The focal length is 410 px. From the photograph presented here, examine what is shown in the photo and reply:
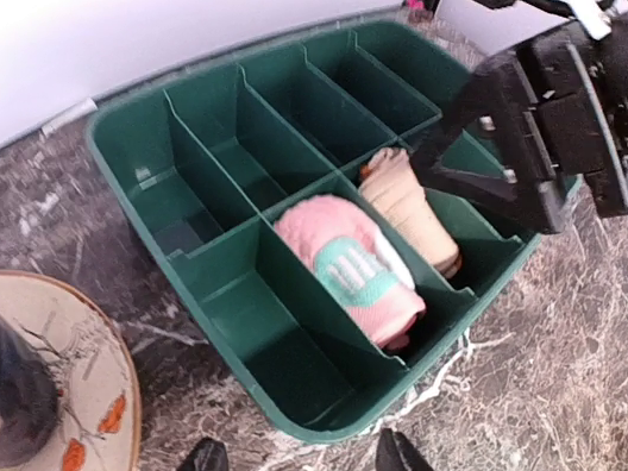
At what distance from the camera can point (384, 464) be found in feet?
0.27

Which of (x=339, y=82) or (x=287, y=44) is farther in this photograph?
(x=339, y=82)

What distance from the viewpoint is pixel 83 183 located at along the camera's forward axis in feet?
0.96

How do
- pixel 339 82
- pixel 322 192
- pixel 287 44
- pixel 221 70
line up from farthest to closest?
pixel 339 82 → pixel 287 44 → pixel 221 70 → pixel 322 192

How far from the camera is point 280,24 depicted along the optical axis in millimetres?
465

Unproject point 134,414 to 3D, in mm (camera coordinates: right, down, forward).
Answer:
(-95, 97, 191)

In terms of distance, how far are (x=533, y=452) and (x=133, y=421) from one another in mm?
269

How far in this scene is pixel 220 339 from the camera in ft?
0.54

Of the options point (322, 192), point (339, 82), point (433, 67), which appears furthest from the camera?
point (339, 82)

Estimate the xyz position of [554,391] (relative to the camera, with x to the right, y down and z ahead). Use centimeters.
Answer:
(19.1, 12.2, 26.9)

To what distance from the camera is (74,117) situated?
0.33 metres

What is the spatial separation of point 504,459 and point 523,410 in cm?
4.1

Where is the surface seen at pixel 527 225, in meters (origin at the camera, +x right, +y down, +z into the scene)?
(0.088, -0.004, 0.152)

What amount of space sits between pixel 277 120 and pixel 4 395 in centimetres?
23.0

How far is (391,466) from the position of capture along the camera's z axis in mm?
75

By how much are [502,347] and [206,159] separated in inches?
9.96

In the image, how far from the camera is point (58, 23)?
27.5 cm

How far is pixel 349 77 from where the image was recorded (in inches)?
14.25

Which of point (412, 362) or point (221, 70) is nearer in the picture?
point (412, 362)

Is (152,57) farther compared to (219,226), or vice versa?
(152,57)

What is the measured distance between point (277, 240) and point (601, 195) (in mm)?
163

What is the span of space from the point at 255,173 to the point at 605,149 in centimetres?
25.9

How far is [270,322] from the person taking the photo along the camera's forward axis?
0.26 m
